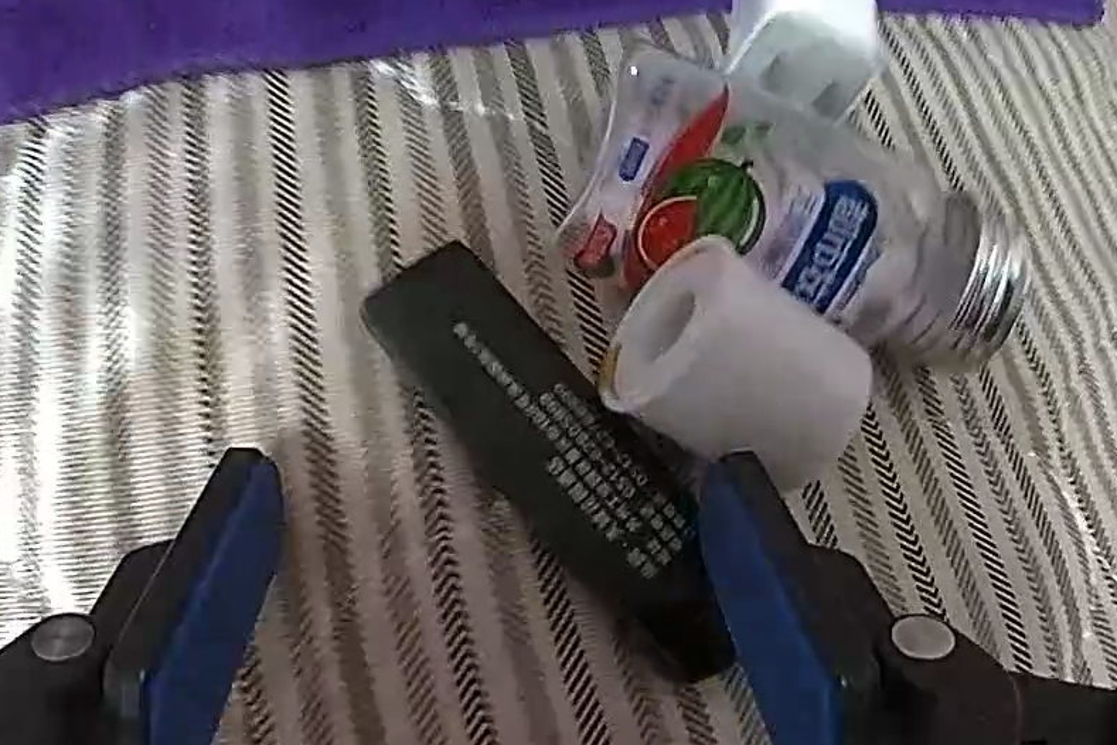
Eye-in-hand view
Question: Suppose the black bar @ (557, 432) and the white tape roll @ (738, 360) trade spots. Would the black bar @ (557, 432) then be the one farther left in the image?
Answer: no

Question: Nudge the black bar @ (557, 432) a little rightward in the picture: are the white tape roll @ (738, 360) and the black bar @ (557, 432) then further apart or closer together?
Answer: closer together

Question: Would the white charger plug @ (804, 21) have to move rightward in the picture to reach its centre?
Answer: no

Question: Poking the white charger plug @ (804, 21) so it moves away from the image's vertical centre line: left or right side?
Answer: left

